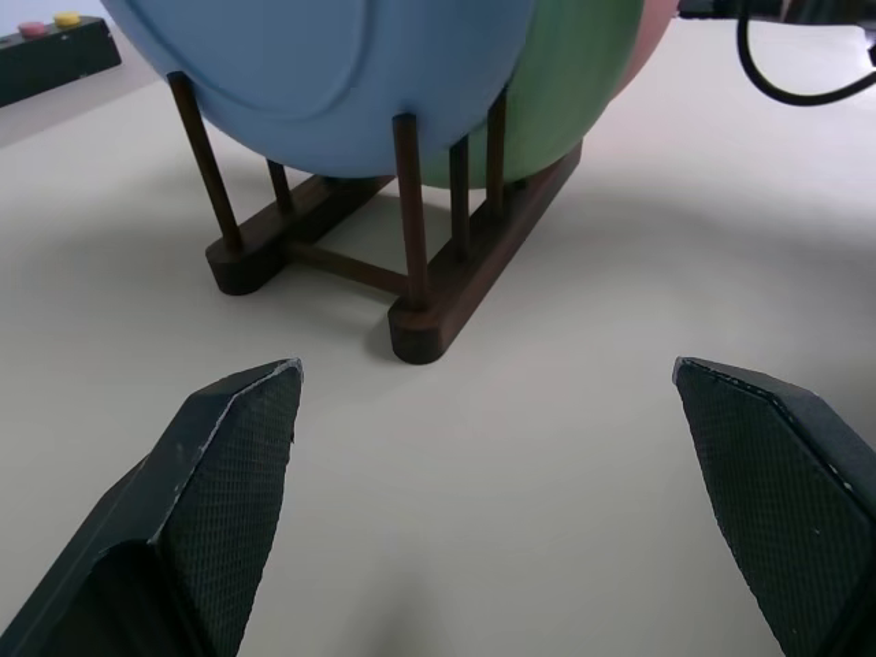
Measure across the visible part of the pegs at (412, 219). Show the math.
Actual size ≈ 7.3 cm
Endpoints: (404, 112), (419, 309)
Size in the image = sqrt((419 - 404)^2 + (309 - 112)^2) = 198 px
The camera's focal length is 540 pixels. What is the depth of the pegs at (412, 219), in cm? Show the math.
Depth = focal length * actual size / size in the image = 540 * 7.3 / 198 = 19.9 cm
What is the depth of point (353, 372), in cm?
21.5
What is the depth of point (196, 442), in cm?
6.6
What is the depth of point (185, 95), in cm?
20.6
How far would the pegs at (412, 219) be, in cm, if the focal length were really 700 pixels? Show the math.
Depth = focal length * actual size / size in the image = 700 * 7.3 / 198 = 25.8 cm
